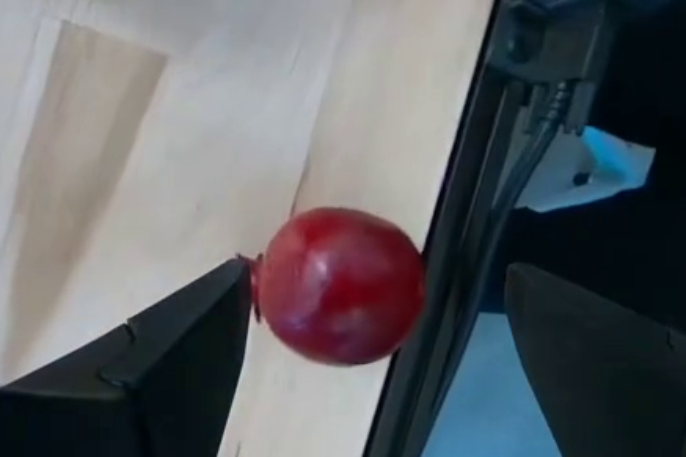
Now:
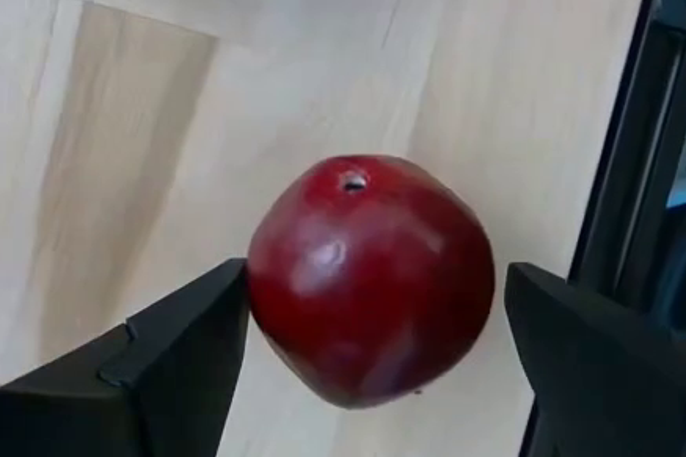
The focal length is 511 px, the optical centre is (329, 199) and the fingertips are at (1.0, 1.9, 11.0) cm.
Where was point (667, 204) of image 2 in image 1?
[492, 204]
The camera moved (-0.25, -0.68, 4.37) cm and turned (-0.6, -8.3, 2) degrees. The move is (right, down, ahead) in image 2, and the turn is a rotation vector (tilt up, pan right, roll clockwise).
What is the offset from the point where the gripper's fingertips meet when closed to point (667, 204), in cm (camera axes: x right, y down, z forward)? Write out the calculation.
Same point in image 1: (492, 204)
Lens distortion: small
With the camera's turn undone = (492, 204) rotated by (0.6, 8.3, -2) degrees = (578, 191)
Parallax in x = 578 - 667 = -89 px
Pixels from centre = 578 - 329 = 249 px
Depth = (focal length * move right - pixels from centre * move ahead) / parallax = (511 * (-0.25) - 249 * 4.37) / (-89) = (-127.75 - 1088.13) / (-89) = -1215.88 / (-89) = 13.7 cm
Right of the camera ~ 9.2 cm
Down from the camera ~ 0.2 cm
Offset = (right, down, depth) - fingertips = (9.2, 0.2, 13.7) - (1.0, 1.9, 11.0) = (8.2, -1.7, 2.7) cm
Between the fingers? no
